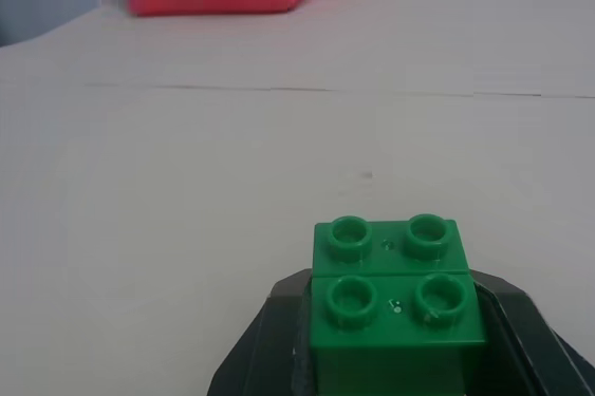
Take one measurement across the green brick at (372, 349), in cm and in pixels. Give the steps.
Real size ≈ 2.9 cm
Endpoints: (313, 351), (482, 346)
Size in the image = √((482 - 313)² + (351 - 346)²) = 169 px
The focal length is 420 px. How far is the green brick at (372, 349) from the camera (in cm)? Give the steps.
Distance from the camera = focal length · real size / size in the image = 420 · 2.9 / 169 = 7.2 cm
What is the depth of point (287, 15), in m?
0.38
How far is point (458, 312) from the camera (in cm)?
7.2
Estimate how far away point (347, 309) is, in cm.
7.7
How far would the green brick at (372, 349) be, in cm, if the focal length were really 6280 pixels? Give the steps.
Distance from the camera = focal length · real size / size in the image = 6280 · 2.9 / 169 = 107.8 cm
